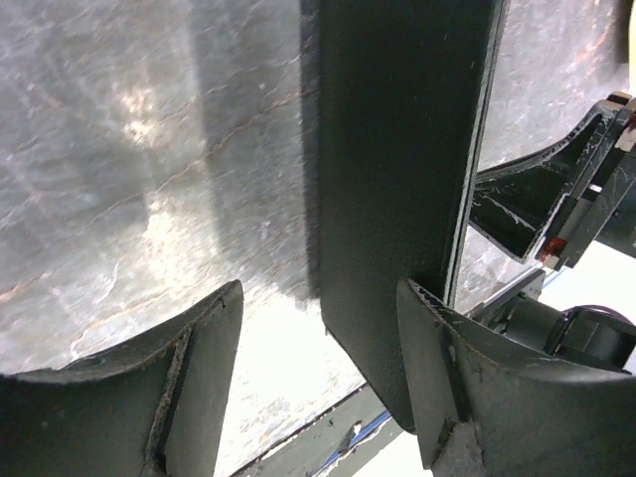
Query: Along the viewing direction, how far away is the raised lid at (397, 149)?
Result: 6.3 inches, roughly.
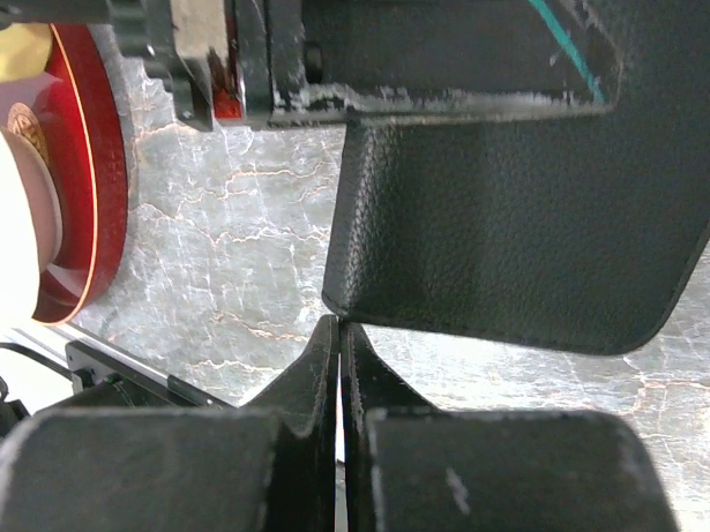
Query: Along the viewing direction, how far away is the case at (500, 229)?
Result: 4.6 inches, roughly.
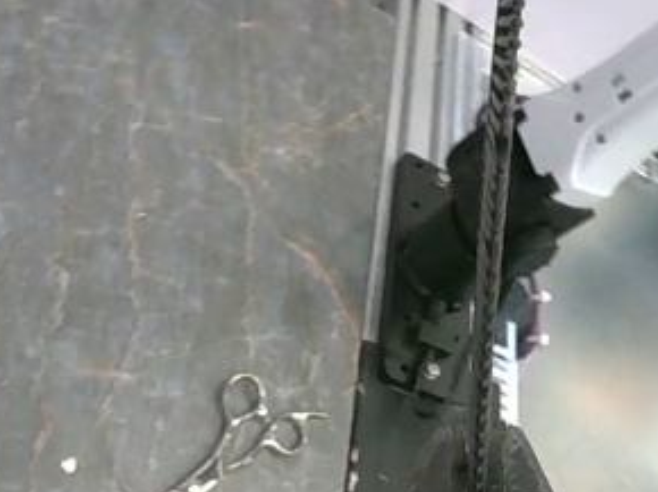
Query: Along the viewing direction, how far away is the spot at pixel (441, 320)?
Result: 23.9 inches, roughly.
